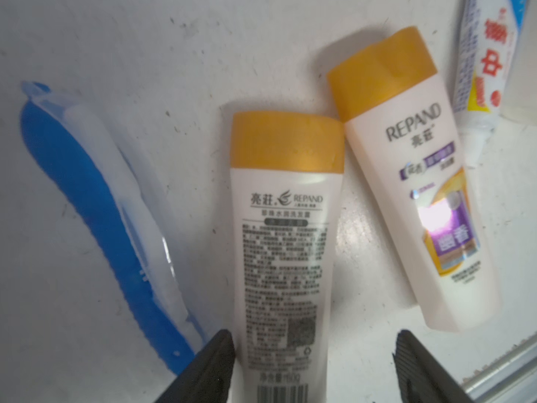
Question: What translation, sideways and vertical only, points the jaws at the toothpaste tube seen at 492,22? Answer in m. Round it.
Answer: Right 0.08 meters / up 0.10 meters

